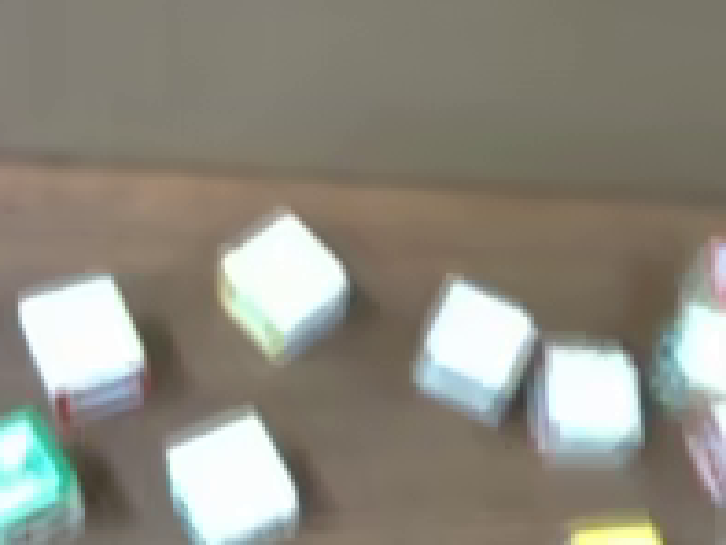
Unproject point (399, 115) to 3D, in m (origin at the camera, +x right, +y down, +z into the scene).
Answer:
(0.015, -0.055, 0.437)

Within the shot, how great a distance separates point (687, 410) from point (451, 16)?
16.5 cm

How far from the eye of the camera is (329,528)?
40.1cm

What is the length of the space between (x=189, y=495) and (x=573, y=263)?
0.574 ft

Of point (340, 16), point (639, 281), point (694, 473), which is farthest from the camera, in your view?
point (639, 281)

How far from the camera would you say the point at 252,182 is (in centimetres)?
46.1

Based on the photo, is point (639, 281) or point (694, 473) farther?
point (639, 281)

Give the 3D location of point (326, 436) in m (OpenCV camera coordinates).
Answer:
(-0.011, 0.056, 0.416)

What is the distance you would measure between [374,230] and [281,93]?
2.44 inches

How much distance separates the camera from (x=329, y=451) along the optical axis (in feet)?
1.357

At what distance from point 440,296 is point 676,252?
0.100m

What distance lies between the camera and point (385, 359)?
1.420ft

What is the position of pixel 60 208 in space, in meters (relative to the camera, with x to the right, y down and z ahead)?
(-0.100, -0.021, 0.448)

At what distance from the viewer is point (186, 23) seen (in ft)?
1.299

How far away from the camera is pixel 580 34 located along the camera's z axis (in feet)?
1.310

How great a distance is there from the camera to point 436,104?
1.414 ft

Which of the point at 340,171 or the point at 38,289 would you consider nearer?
the point at 38,289

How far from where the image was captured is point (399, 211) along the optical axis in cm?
46.3

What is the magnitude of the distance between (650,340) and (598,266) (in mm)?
36

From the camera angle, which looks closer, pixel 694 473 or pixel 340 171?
pixel 694 473

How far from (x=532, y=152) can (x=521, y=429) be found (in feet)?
0.350

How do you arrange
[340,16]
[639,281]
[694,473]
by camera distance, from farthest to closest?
[639,281], [694,473], [340,16]

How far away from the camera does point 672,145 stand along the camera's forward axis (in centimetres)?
45.4
